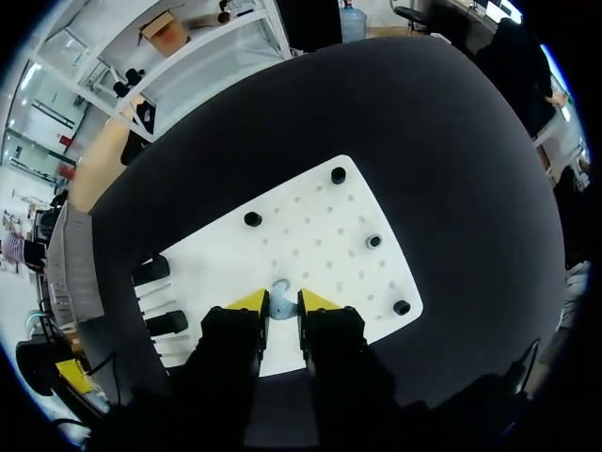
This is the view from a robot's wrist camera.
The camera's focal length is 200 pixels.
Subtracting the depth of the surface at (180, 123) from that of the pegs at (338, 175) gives -8.0cm.
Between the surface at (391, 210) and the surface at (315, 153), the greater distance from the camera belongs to the surface at (315, 153).
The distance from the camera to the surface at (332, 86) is 19.3cm.
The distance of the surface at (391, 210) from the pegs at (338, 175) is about 5.6cm.
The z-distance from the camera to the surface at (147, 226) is 21.1cm.
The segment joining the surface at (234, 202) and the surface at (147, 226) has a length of 13.7cm.
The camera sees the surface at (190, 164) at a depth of 21.2cm.
